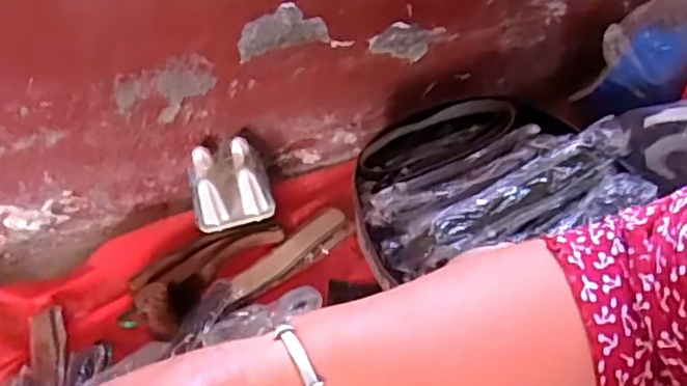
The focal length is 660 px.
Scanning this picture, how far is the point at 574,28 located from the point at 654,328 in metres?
0.902

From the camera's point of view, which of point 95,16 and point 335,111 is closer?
point 95,16

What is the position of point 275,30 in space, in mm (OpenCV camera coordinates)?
(-100, -239, 968)

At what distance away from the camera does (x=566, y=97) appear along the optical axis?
46.08 inches

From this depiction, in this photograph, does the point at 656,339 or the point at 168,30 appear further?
the point at 168,30

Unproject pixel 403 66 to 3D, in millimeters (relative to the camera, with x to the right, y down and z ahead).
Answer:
(98, -207, 1079)

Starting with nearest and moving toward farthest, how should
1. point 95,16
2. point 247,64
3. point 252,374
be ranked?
point 252,374, point 95,16, point 247,64

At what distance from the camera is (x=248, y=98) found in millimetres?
1035

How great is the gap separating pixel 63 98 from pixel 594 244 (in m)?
0.844

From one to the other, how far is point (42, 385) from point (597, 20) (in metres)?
1.029

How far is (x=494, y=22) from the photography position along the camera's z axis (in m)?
1.061

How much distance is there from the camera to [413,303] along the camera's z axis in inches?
12.46

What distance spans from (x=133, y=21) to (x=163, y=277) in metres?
0.379

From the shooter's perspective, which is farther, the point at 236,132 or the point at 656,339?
the point at 236,132

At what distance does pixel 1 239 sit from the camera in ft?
3.634

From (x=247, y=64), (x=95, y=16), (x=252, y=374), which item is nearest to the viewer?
(x=252, y=374)

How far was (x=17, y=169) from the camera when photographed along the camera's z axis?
1.024 m

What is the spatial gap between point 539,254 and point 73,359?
0.781 metres

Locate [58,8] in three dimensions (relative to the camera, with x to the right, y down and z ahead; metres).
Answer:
(-0.376, -0.243, 0.868)

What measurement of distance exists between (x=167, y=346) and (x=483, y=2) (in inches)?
27.68

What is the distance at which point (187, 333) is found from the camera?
0.929 m

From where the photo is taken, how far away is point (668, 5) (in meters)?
1.031

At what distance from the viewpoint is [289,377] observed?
0.955 ft
